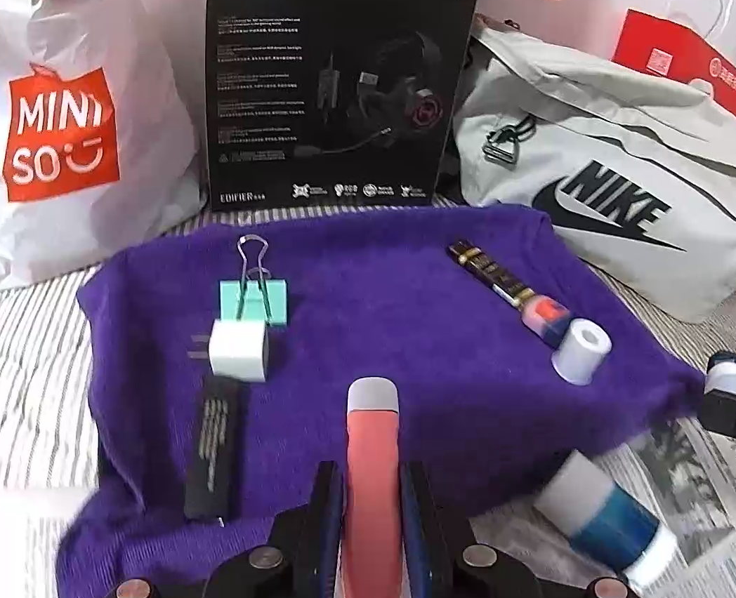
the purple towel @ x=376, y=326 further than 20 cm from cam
yes

